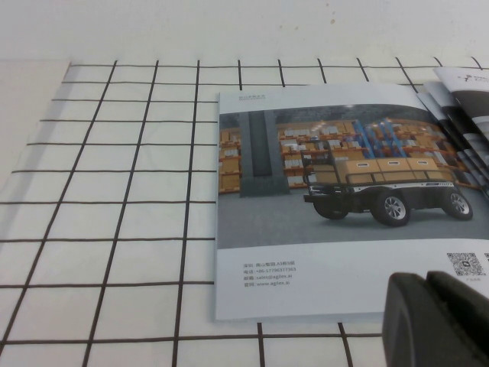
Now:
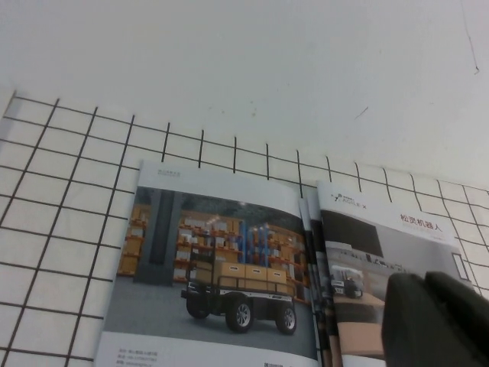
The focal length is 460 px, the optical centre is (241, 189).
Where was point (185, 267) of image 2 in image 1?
[300, 174]
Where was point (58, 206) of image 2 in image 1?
[136, 145]
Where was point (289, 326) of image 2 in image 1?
[463, 211]
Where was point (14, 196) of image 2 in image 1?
[86, 143]
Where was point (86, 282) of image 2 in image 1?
[185, 207]
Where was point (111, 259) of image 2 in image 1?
[209, 182]
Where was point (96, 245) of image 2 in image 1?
[187, 172]
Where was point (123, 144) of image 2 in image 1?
[193, 84]
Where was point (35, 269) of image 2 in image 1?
[122, 203]
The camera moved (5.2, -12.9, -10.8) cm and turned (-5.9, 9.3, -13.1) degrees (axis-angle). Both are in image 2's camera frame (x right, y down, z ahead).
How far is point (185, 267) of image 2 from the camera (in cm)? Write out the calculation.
Same point in image 1: (300, 174)
Lens distortion: small
With the camera's turn undone = (300, 174) rotated by (5.9, -9.3, 13.1) degrees = (233, 132)
Disparity in y = 132 - 267 = -135 px
Pixels from centre = 132 - 189 = -57 px
Depth = (focal length * move down - pixels from centre * move ahead) / disparity = (460 * (-12.9) - (-57) * (-10.8)) / (-135) = (-5934 - 615.6) / (-135) = -6549.6 / (-135) = 48.5 cm
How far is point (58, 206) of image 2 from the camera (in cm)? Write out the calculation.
Same point in image 1: (136, 145)
Lens distortion: small
With the camera's turn undone = (136, 145) rotated by (5.9, -9.3, 13.1) degrees = (71, 60)
Disparity in y = 60 - 206 = -146 px
Pixels from centre = 60 - 189 = -129 px
Depth = (focal length * move down - pixels from centre * move ahead) / disparity = (460 * (-12.9) - (-129) * (-10.8)) / (-146) = (-5934 - 1393.2) / (-146) = -7327.2 / (-146) = 50.2 cm
